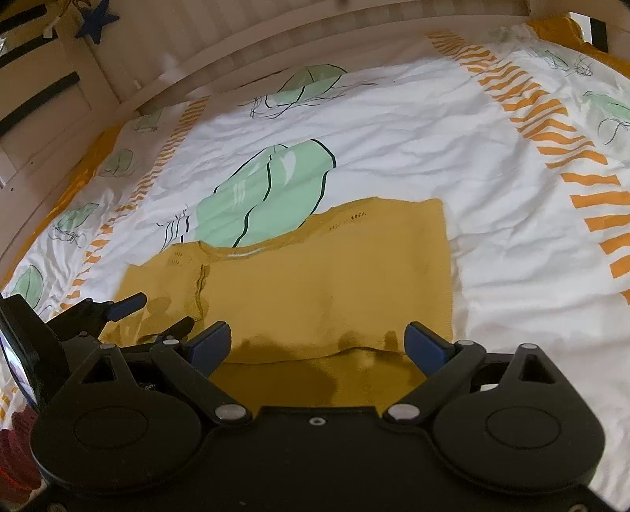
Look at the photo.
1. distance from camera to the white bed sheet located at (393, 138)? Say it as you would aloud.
Thirty-five centimetres.
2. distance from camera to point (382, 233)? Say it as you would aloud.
Twenty-five centimetres.
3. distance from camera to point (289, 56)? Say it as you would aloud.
Eighty-five centimetres.
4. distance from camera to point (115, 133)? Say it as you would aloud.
Eighty-nine centimetres.
